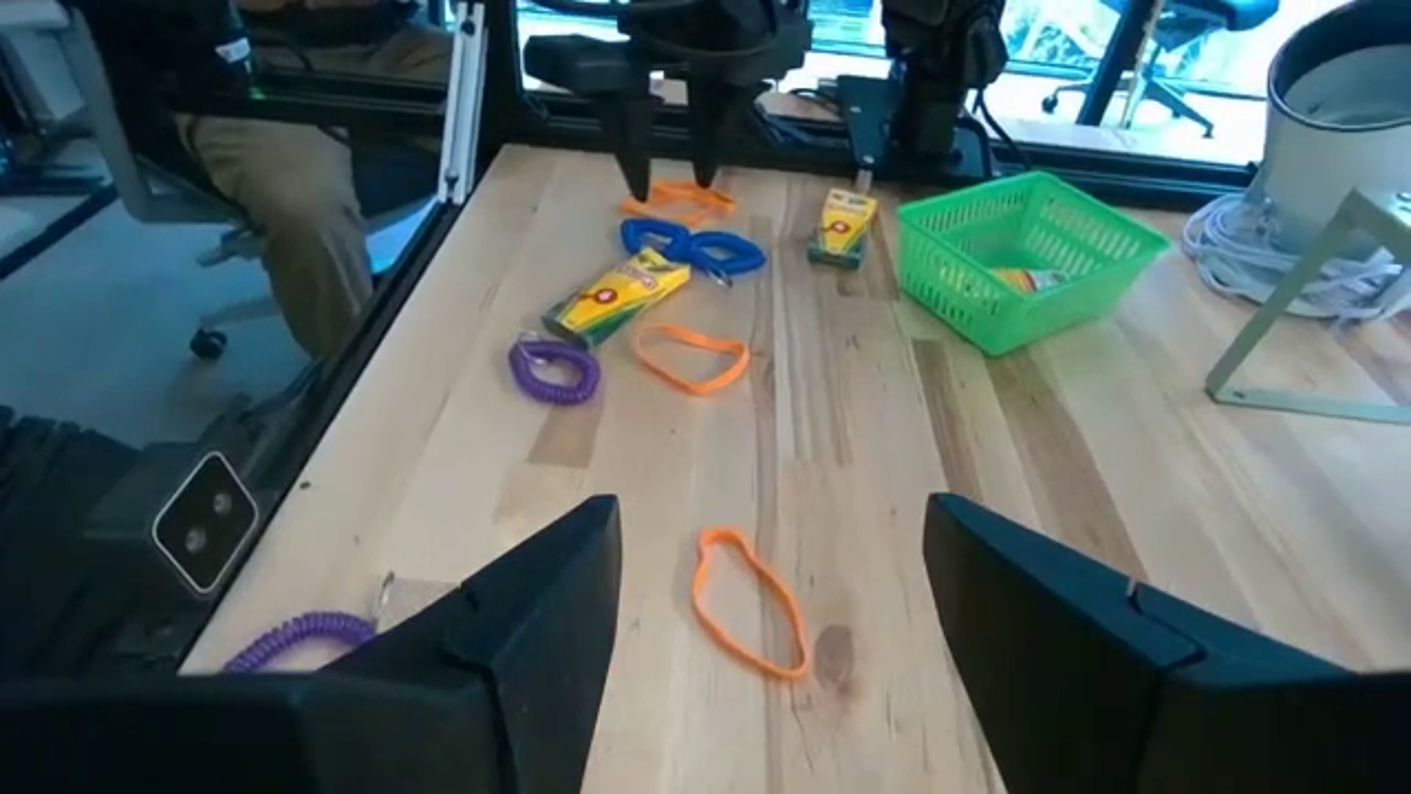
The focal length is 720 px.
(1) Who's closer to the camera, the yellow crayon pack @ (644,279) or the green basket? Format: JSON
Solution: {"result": "yellow crayon pack"}
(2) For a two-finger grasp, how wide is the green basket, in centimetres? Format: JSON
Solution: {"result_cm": 16.5}
